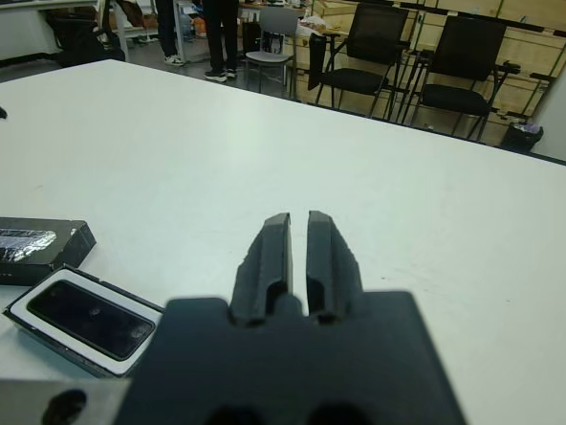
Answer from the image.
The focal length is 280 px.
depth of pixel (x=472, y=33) About 5.8 feet.
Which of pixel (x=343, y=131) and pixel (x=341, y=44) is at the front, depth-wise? Pixel (x=343, y=131).
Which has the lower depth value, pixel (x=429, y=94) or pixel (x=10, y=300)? Pixel (x=10, y=300).
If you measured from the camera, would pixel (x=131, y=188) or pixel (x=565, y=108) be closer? Pixel (x=131, y=188).
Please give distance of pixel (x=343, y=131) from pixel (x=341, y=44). About 6.5 feet.
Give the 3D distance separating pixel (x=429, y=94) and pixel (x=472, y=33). About 1.5 feet.
